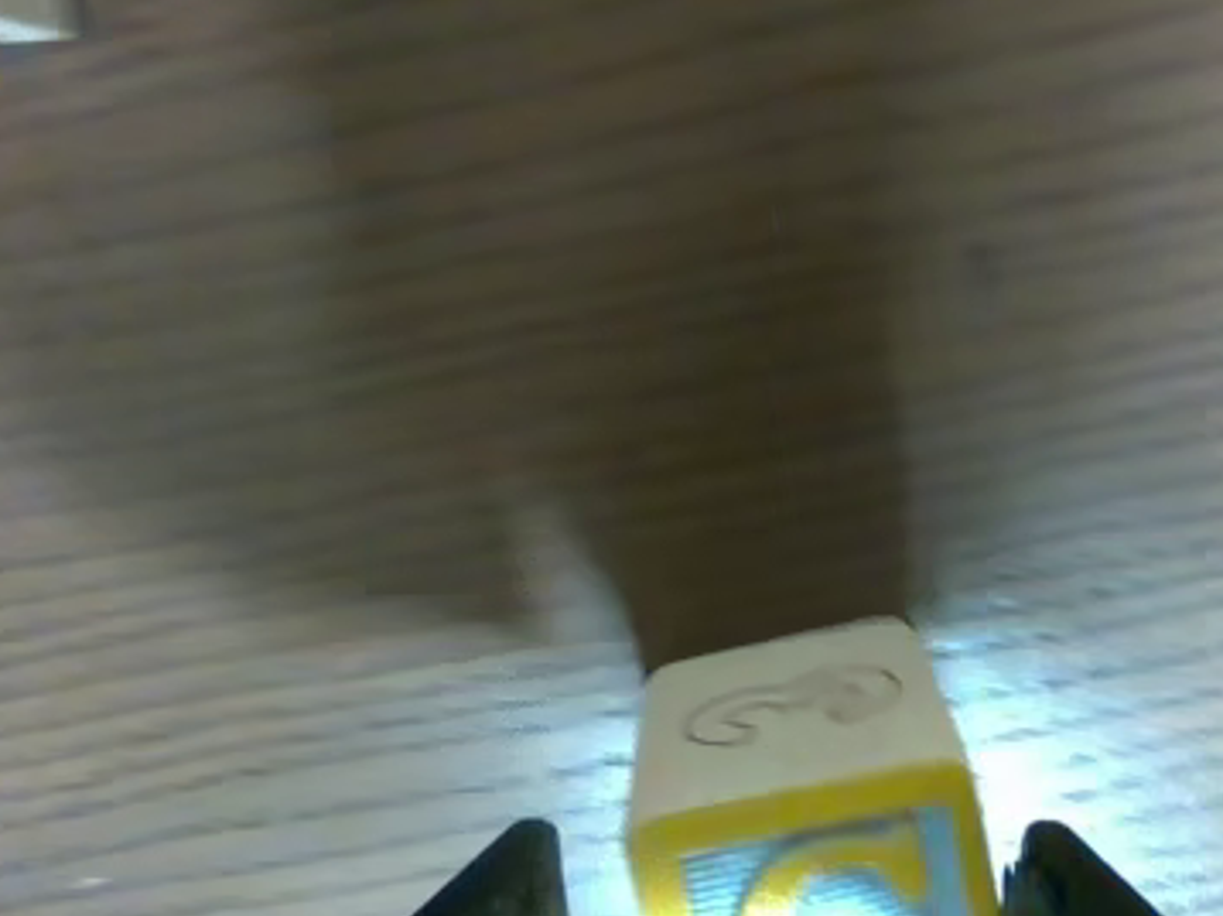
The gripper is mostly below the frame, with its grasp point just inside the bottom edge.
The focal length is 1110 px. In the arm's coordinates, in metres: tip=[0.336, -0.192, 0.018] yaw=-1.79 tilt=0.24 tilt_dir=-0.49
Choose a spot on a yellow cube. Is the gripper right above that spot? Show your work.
Yellow cube: at (814, 869)
Going straight down, the gripper lands at: (765, 887)
Error right in the image ~ 0.003 m
Error up in the image ~ 0.005 m
Image right, in the arm's axes = (cos(yaw), sin(yaw)) = (cos(-1.79), sin(-1.79)) = (-0.217, -0.976)
Image up, in the arm's axes = (-sin(yaw), cos(yaw)) = (0.976, -0.217)
Move = error right * image right + error up * image up = 0.003 * (-0.217, -0.976) + 0.005 * (0.976, -0.217) = (0.004, -0.004) m
Goal = tip + move = (0.336, -0.192) + (0.004, -0.004) = (0.340, -0.196) m
Length of the move = sqrt(0.004**2 + (-0.004)**2) = 0.006 m
Lined up (within 0.02 m)? 0.006 < 0.02, so yes
